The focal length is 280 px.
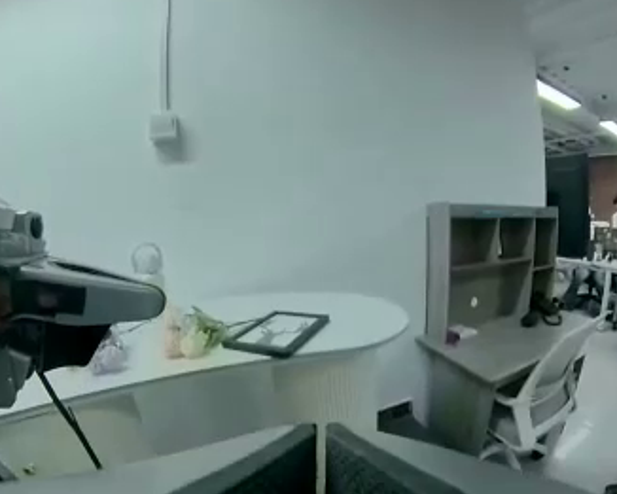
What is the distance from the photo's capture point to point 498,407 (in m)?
0.902

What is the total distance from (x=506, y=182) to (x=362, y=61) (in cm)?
93.5

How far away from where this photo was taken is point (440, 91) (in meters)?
1.149

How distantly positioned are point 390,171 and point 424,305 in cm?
60.3

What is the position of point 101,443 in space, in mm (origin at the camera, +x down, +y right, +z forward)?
(427, -484, 479)

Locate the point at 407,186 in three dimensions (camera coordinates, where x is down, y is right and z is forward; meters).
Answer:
(-0.254, 0.401, 1.127)

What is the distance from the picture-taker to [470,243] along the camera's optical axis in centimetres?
121.7

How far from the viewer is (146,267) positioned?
2.430 feet

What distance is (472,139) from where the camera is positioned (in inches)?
47.83

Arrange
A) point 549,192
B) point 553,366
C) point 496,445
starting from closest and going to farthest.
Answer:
point 553,366, point 496,445, point 549,192

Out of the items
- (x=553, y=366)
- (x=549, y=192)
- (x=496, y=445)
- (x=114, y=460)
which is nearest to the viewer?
(x=114, y=460)

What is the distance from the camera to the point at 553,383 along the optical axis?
858mm

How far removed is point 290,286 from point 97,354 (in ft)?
2.185

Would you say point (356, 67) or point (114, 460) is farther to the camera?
point (356, 67)

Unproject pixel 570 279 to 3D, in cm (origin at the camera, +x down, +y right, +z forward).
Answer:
(34.2, 379.8, 320.3)

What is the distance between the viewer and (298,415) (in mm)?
619

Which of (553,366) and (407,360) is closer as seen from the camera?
(553,366)

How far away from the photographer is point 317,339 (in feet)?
1.776

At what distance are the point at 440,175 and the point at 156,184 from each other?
110.2 centimetres

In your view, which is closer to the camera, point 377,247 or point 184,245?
point 184,245

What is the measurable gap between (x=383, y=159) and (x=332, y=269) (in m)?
0.474

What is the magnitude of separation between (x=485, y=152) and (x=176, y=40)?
1.380 meters

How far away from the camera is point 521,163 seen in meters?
1.336
